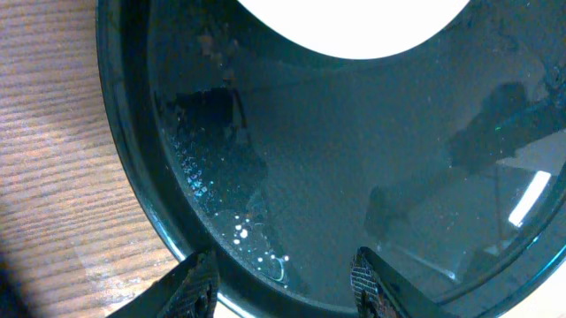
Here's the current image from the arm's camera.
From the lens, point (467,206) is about 7.7 inches away.
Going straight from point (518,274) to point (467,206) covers 2.9 inches.
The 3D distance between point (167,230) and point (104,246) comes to 1.7 inches.
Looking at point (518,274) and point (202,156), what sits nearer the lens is point (202,156).
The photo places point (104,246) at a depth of 5.9 inches.
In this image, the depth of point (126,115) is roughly 5.0 inches.
